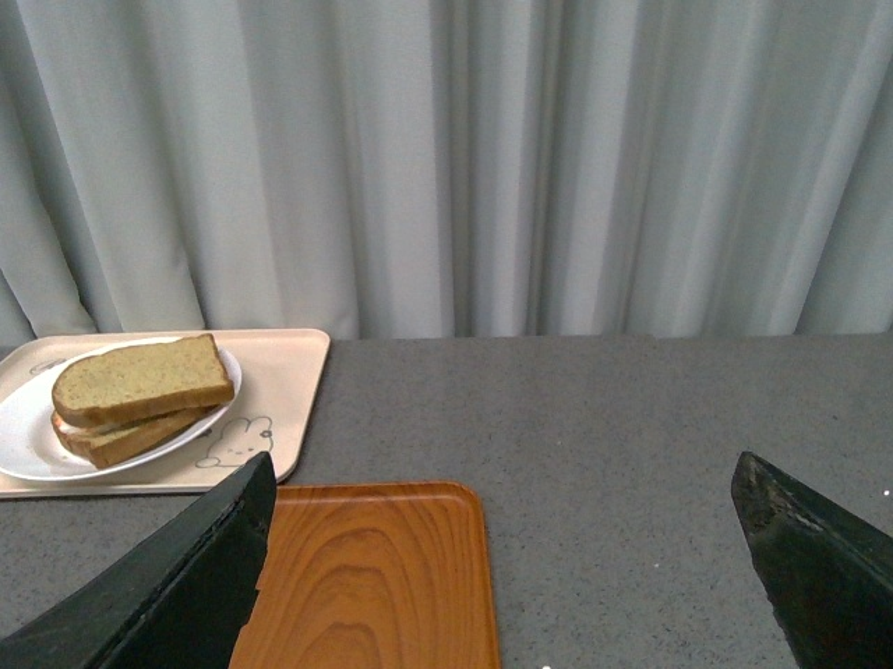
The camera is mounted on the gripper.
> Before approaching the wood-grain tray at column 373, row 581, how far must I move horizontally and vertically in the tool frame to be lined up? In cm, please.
left: 6 cm and down: 28 cm
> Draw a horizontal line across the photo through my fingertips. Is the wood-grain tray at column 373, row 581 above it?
no
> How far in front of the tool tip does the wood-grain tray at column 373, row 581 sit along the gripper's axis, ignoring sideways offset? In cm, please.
18 cm
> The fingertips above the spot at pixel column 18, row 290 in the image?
no
